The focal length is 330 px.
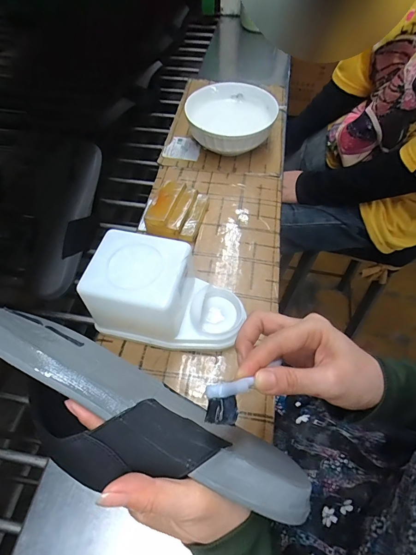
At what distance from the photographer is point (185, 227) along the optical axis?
1.729ft

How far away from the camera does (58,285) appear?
523 mm

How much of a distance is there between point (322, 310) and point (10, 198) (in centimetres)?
113.3

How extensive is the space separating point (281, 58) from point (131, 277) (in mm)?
1176

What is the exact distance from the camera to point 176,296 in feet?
1.20

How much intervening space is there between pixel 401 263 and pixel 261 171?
0.50 meters

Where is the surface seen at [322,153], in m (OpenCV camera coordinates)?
(0.283, -0.307, 0.817)

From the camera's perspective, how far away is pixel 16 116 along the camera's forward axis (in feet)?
2.84

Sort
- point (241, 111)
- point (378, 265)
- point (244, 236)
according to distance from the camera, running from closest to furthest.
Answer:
1. point (244, 236)
2. point (241, 111)
3. point (378, 265)

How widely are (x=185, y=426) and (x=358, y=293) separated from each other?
1.35 meters

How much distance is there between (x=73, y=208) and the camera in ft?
1.77

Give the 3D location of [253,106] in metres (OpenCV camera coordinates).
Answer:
(0.094, -0.353, 0.680)

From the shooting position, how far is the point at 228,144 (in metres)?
0.60

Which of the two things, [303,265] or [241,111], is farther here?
[303,265]

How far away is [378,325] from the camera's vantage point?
1331 millimetres

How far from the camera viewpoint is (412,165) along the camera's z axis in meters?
0.52

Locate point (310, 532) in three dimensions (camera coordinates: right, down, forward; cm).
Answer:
(10.1, 25.3, 32.7)

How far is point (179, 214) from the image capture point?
0.53 meters

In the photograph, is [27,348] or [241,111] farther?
[241,111]

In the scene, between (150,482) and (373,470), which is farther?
(373,470)

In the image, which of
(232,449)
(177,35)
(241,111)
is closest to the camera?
(232,449)

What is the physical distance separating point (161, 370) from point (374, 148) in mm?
542

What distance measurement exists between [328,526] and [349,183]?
0.53 m
